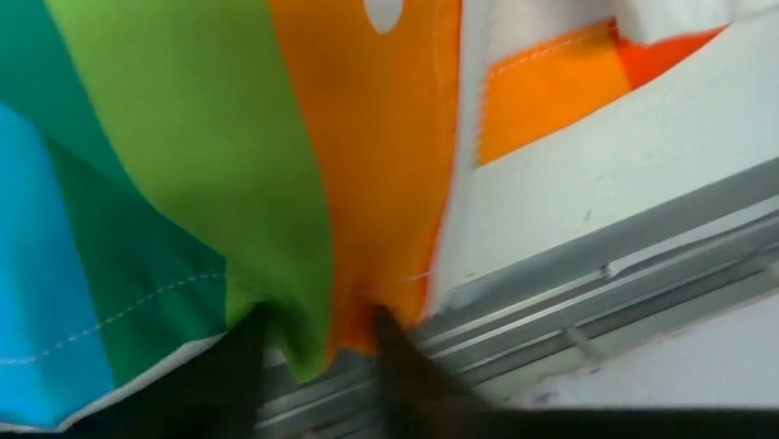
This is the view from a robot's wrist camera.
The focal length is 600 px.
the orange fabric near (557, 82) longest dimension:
3 cm
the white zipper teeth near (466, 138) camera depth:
14 cm
